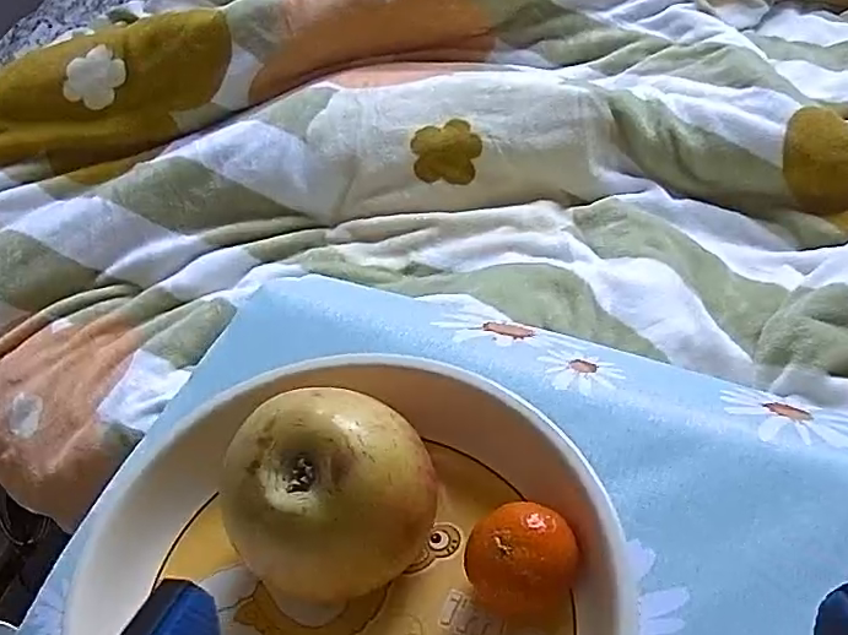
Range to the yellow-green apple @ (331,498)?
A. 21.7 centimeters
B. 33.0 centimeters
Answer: A.
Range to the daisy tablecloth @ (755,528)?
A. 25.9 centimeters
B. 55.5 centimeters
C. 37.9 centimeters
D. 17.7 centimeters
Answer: A.
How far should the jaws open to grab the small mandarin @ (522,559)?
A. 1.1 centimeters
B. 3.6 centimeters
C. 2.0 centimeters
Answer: B.
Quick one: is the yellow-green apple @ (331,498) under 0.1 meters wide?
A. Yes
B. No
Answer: A.
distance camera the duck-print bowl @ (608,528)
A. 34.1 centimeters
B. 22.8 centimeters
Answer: B.
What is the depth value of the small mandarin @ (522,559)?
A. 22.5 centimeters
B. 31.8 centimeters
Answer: A.
